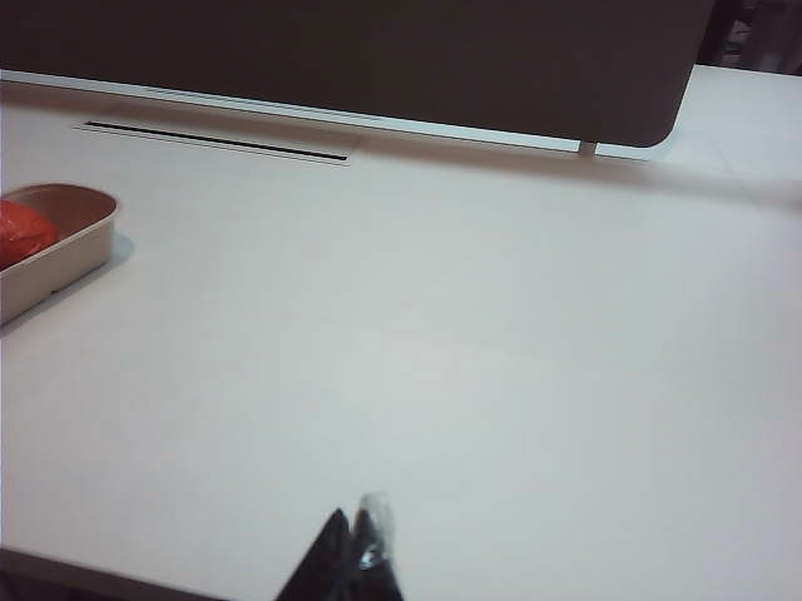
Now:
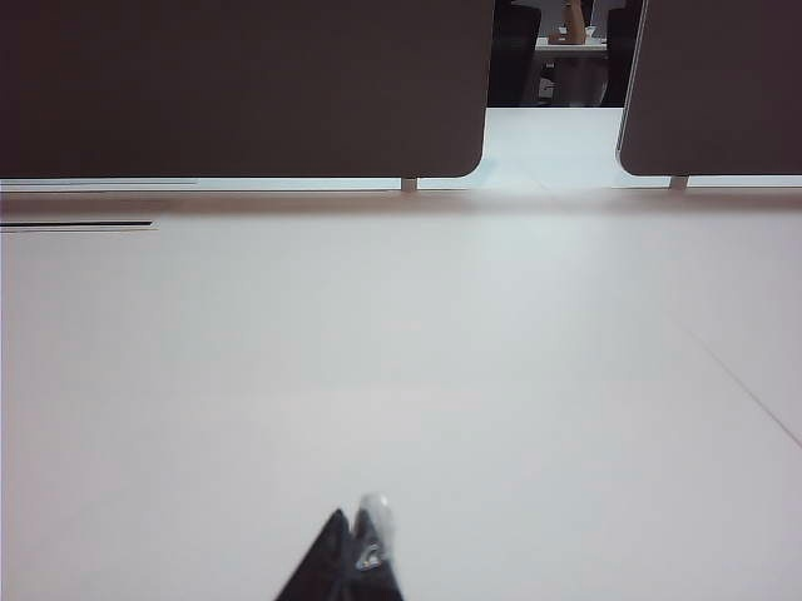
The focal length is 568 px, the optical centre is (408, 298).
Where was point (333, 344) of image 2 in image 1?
[504, 307]
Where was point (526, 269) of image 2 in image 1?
[701, 263]
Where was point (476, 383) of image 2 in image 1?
[636, 372]
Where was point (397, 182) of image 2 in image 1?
[576, 144]
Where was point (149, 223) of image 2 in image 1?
[344, 158]
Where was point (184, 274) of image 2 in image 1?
[375, 214]
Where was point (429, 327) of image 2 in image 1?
[594, 307]
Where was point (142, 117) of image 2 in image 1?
[349, 53]
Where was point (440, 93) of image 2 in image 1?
[643, 59]
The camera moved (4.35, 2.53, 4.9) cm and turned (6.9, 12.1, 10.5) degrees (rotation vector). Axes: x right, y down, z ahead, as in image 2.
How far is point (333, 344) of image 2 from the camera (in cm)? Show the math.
Same point in image 1: (504, 307)
Lens distortion: small
With the camera's turn undone = (504, 307) rotated by (-6.9, -12.1, -10.5) degrees = (390, 369)
Disparity in x = 390 - 333 = 57 px
Pixels from centre = 390 - 408 = -18 px
Depth = (focal length × move right - pixels from centre × move ahead) / disparity = (568 × 4.35 - (-18) × 4.9) / 57 = (2470.8 - (-88.2)) / 57 = 2559 / 57 = 44.9 cm
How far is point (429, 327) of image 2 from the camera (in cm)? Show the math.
Same point in image 1: (594, 307)
Lens distortion: small
With the camera's turn undone = (594, 307) rotated by (-6.9, -12.1, -10.5) degrees = (474, 352)
Disparity in x = 474 - 429 = 45 px
Pixels from centre = 474 - 408 = 66 px
Depth = (focal length × move right - pixels from centre × move ahead) / disparity = (568 × 4.35 - 66 × 4.9) / 45 = (2470.8 - 323.4) / 45 = 2147.4 / 45 = 47.7 cm
